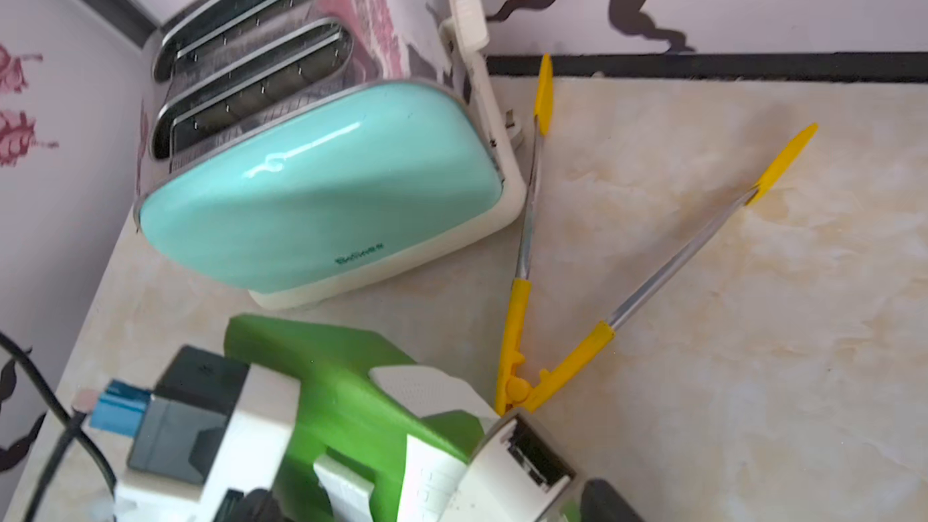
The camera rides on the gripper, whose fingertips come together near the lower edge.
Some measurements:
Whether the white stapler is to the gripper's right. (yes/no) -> Yes.
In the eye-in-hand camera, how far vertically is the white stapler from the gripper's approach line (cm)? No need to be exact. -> Down 4 cm.
